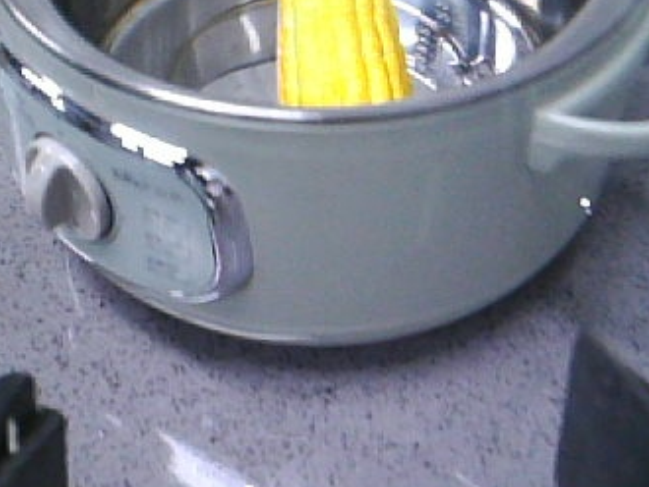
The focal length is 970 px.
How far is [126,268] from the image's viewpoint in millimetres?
332

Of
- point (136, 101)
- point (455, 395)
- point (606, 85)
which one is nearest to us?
point (136, 101)

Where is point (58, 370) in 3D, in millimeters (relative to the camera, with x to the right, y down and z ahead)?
(-104, 49, 379)

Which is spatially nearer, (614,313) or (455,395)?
(455,395)

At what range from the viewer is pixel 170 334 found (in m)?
0.390

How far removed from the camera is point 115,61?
28.7cm

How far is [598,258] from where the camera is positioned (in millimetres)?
415

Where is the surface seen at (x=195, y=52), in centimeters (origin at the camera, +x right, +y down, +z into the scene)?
(-6.1, -9.0, 44.8)

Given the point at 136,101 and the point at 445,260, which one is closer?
the point at 136,101

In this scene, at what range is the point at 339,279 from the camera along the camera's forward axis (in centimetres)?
32.3

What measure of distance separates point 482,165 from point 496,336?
0.111 meters

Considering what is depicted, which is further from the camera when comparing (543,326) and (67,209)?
(543,326)

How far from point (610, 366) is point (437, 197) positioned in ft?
0.630

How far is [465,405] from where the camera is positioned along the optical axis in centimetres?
37.1

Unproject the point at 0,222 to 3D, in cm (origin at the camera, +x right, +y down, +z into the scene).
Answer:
(-14.4, -0.9, 42.7)

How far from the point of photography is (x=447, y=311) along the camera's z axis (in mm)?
351

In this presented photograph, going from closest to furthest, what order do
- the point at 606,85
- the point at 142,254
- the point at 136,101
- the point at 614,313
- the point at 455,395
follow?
the point at 136,101
the point at 606,85
the point at 142,254
the point at 455,395
the point at 614,313

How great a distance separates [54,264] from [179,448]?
0.347ft

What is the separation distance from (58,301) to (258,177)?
0.151m

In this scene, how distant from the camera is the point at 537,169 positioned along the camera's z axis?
1.018ft

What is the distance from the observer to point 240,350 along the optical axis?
0.385 m

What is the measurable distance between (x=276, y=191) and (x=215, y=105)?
0.034 metres

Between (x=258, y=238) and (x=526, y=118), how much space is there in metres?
0.090
